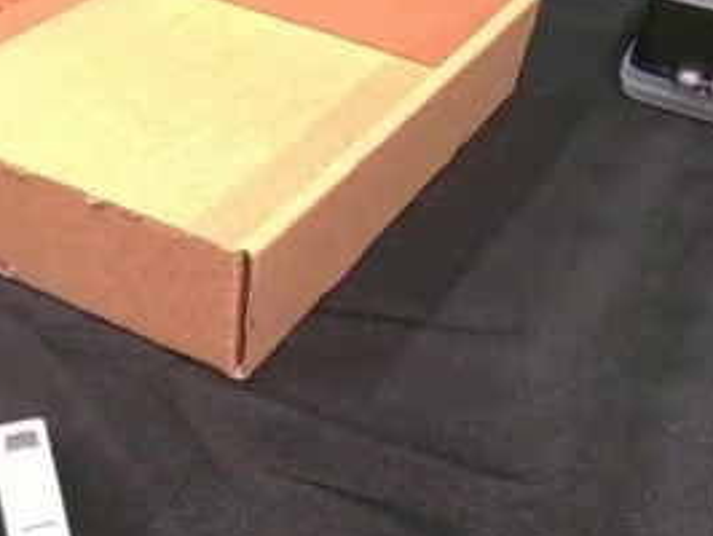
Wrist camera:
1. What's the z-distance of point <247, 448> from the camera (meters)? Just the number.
0.254
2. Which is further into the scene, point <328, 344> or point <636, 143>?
point <636, 143>
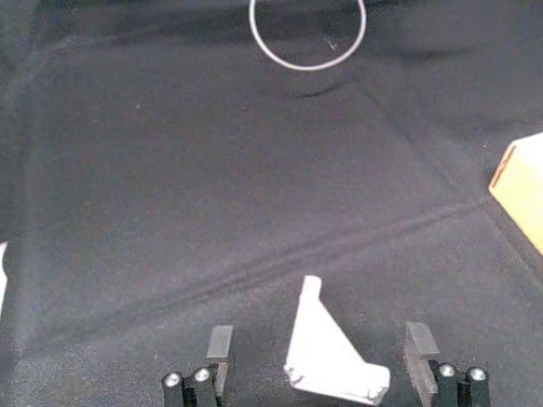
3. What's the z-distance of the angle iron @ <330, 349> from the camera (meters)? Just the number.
0.168
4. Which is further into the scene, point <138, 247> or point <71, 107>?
point <71, 107>
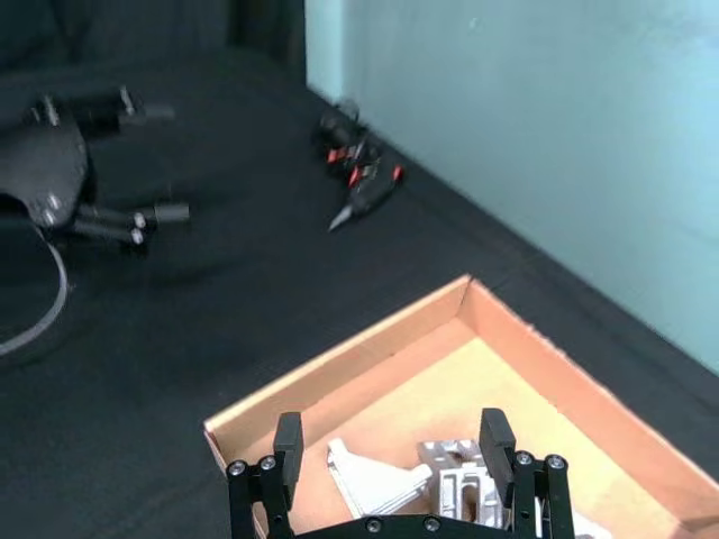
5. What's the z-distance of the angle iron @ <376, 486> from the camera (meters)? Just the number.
0.228
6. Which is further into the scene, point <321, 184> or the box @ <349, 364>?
point <321, 184>
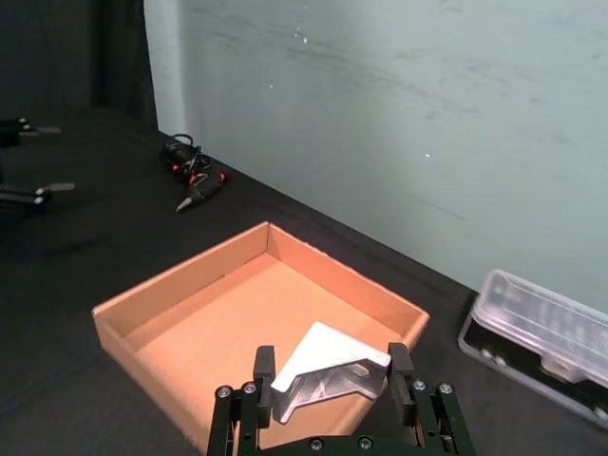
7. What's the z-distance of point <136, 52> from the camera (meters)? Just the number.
0.911
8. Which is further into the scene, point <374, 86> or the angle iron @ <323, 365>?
point <374, 86>
